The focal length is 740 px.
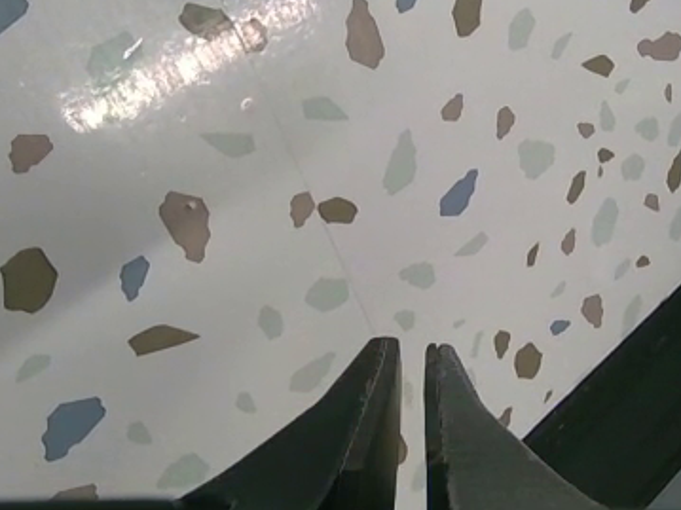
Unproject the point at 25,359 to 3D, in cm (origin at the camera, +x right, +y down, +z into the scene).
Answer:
(-7.5, 2.5, 19.2)

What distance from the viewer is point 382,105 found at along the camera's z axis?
0.728 ft

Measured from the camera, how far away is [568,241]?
11.36 inches

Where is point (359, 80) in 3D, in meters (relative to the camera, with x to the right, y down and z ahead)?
(0.006, -0.051, 0.215)

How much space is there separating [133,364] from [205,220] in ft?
0.14

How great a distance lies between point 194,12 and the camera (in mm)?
185

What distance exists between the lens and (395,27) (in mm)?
215

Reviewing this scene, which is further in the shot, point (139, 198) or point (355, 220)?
point (355, 220)

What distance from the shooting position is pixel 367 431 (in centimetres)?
9.6

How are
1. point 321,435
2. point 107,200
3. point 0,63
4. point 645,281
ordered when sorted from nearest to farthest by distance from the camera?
1. point 321,435
2. point 0,63
3. point 107,200
4. point 645,281

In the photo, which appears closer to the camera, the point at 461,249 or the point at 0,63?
the point at 0,63

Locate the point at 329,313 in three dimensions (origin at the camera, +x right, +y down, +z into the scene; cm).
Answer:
(-0.3, 1.8, 23.6)

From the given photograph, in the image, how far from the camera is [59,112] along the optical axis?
17.7cm

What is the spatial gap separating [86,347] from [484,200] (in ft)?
0.44

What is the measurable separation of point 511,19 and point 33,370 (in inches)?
6.84

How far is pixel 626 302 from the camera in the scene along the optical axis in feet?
1.07

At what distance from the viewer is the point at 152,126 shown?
0.19 meters

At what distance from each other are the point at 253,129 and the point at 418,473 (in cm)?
13.8

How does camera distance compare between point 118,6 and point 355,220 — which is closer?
point 118,6

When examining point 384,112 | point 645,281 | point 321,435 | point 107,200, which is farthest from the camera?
point 645,281

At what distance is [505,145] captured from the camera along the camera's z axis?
25.4 cm

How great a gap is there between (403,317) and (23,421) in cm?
11.6

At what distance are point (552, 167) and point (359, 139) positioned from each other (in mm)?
88
